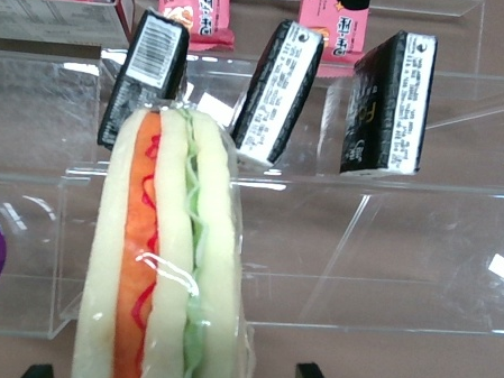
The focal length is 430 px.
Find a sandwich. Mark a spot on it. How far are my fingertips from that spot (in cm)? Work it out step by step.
Where the fingertips would meet: at (178, 370), depth ~ 15.5 cm
Sandwich: at (162, 352), depth ~ 12.9 cm
Forward = object depth - fingertip depth = 12.9 - 15.5 = -2.6 cm
Right of the fingertips ~ -0.3 cm
Down from the fingertips ~ -1.4 cm
Total distance = sqrt(forward**2 + right**2 + down**2) = sqrt((-2.6)**2 + (-0.3)**2 + (-1.4)**2) = 3.0 cm
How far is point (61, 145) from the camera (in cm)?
34.6
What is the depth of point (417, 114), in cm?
22.6
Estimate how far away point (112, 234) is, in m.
0.15
